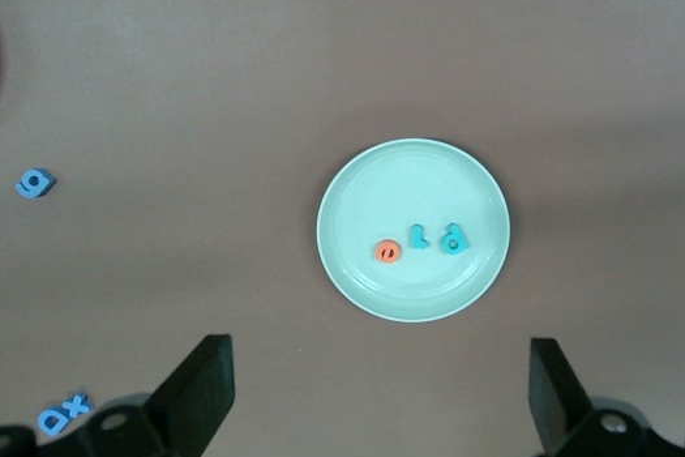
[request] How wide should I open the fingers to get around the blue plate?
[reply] About 20 cm
